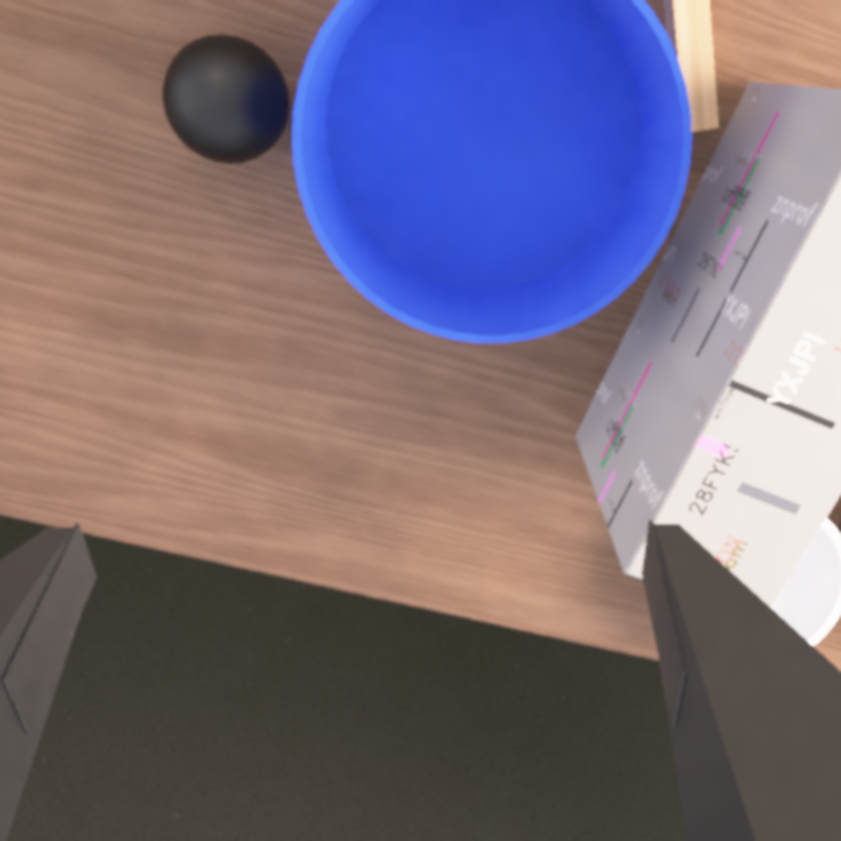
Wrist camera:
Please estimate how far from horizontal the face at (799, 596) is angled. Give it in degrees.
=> 45
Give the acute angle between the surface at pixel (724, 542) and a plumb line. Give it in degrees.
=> 90
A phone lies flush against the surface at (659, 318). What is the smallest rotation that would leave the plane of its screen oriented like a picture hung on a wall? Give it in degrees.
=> 0
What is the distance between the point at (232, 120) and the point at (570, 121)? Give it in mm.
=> 123
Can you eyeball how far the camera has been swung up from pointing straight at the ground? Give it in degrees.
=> 21
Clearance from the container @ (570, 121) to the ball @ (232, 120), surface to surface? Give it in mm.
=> 9
